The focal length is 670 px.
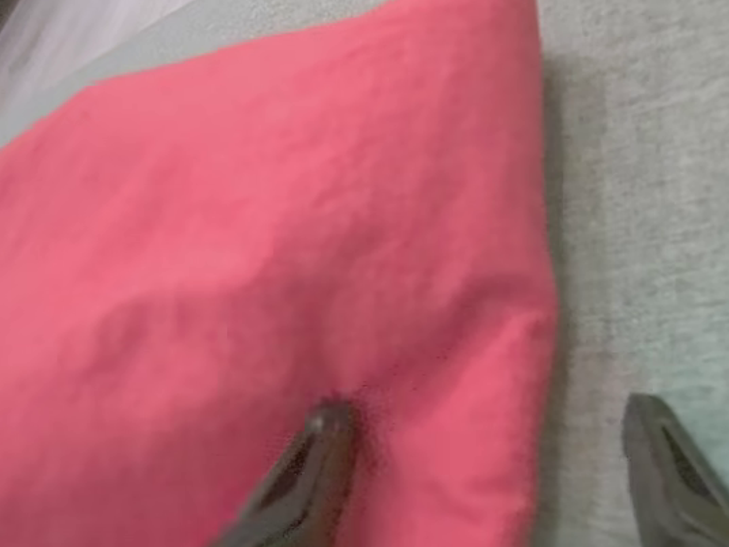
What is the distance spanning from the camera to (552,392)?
3.92 inches

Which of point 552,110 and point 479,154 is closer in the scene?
point 479,154

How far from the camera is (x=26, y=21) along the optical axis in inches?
85.45

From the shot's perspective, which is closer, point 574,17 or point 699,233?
point 699,233

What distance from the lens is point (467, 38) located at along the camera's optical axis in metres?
0.115

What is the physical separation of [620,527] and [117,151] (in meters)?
0.122

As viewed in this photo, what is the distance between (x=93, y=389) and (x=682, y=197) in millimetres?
98

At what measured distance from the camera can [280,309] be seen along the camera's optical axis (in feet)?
0.343

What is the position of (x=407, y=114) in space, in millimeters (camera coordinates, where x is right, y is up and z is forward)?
(7, 25, 111)

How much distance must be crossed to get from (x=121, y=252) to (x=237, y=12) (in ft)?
0.543

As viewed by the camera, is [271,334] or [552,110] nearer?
[271,334]

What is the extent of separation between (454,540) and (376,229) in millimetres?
47

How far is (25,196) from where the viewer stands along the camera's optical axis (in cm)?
17.3

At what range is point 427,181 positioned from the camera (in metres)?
0.106

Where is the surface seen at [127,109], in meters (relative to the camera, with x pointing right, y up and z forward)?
(-0.048, 0.033, 0.154)

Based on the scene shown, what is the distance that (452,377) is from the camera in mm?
98

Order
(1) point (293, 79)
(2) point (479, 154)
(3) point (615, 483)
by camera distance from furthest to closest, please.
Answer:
(1) point (293, 79) → (2) point (479, 154) → (3) point (615, 483)

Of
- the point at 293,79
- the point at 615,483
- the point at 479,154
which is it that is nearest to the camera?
the point at 615,483

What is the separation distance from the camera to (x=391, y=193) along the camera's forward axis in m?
0.106

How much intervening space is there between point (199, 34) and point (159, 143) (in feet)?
0.508

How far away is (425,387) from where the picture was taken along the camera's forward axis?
100mm

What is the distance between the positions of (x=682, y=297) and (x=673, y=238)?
0.011 m

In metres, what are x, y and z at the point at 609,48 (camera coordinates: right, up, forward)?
(0.048, 0.044, 0.132)
